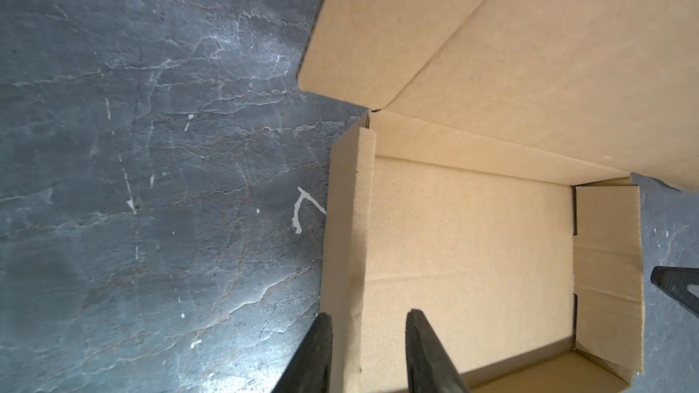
required lateral move for the box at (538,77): right
gripper advance to level with the box (mm): 23
